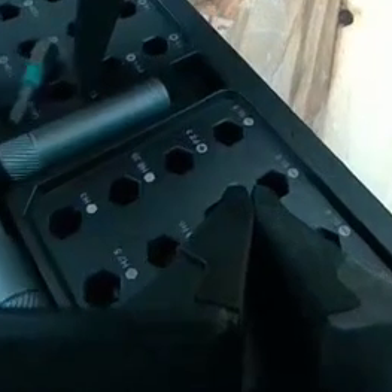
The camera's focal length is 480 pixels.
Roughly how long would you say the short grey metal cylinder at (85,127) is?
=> Somewhere around 4.4 cm.
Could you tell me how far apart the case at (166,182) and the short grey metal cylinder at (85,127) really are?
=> Straight line: 2.4 cm.
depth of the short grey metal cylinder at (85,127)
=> It's 11.7 cm away.
